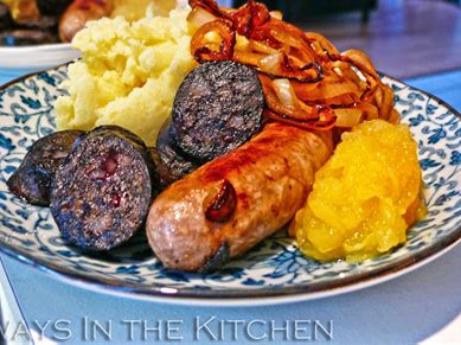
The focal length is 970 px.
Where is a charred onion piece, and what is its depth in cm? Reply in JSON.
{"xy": [222, 203], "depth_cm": 39.5}
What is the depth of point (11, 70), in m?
0.634
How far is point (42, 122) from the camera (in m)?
0.547
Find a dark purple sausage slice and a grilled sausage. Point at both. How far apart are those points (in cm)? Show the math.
Dark purple sausage slice: pixel (103, 189), depth ≈ 42.3 cm
Grilled sausage: pixel (236, 199), depth ≈ 40.2 cm
Difference across the image ≈ 5.8 cm
Depth difference = 42.3 - 40.2 = 2.1 cm
Straight-line distance = √(difference across the image² + depth difference²) = √(5.8² + 2.1²) = 6.2 cm
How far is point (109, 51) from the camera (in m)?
0.521
